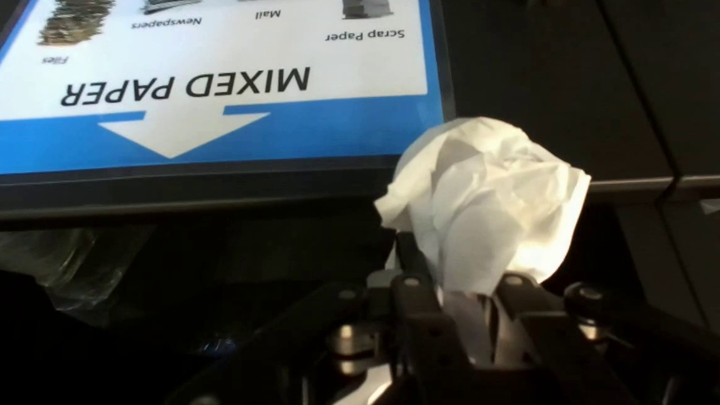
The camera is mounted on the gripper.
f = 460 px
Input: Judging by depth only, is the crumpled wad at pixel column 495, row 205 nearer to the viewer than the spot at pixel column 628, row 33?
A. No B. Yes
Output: B. Yes
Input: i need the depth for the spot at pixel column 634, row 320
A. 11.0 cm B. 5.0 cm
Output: A. 11.0 cm
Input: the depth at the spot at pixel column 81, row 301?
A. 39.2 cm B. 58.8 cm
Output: A. 39.2 cm
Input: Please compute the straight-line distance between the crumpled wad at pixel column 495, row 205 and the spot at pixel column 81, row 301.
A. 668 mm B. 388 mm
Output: B. 388 mm
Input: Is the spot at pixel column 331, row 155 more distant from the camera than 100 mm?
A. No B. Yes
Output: B. Yes
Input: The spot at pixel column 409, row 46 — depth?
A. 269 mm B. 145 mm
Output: A. 269 mm
